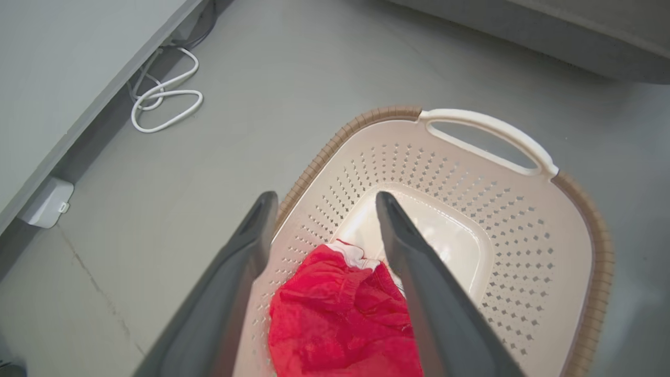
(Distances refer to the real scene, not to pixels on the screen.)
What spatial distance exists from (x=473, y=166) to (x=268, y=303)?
243 mm

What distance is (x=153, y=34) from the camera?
45.3 cm

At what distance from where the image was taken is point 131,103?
51.3 cm

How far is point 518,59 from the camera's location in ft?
1.302

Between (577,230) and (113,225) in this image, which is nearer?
(577,230)

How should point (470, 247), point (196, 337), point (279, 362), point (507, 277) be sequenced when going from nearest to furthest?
point (196, 337) → point (279, 362) → point (507, 277) → point (470, 247)

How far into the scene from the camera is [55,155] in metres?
0.414

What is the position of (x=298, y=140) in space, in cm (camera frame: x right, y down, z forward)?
(-6.0, -6.7, 42.0)

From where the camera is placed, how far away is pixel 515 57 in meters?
0.399

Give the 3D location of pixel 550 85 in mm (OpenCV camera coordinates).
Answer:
(326, -145, 375)

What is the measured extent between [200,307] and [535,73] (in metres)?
0.512

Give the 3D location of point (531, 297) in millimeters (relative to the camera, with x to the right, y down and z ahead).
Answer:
(172, 103, 218)

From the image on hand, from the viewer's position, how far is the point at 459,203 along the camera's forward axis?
30.4 centimetres

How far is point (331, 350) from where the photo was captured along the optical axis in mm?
236

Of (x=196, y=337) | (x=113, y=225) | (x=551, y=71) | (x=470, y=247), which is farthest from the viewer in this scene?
(x=113, y=225)

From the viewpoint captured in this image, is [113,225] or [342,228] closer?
[342,228]

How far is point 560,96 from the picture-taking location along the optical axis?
0.367 meters

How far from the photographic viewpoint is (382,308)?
27.8cm

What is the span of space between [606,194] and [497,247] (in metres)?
0.178

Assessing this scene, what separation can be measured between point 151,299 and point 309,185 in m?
0.340

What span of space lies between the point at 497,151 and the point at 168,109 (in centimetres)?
57.7

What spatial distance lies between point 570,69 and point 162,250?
0.695 meters

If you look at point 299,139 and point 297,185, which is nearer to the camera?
point 297,185
